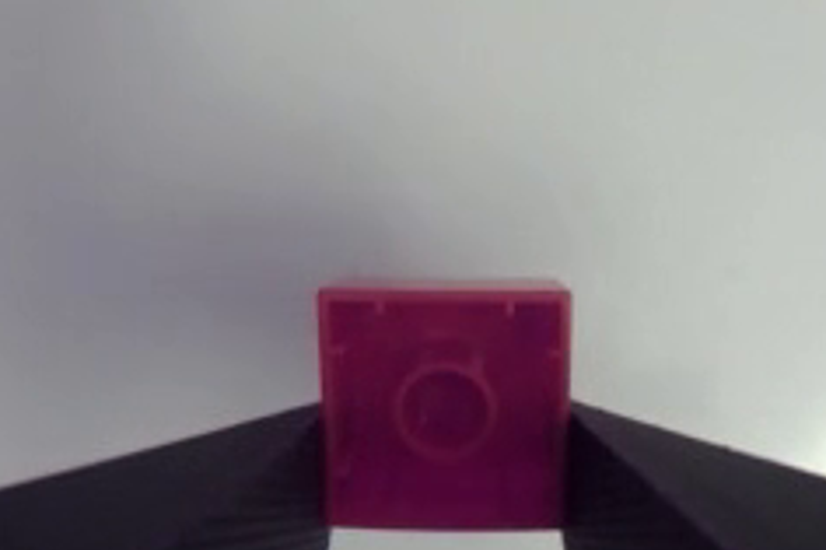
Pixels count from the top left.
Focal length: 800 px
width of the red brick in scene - 3.1 centimetres
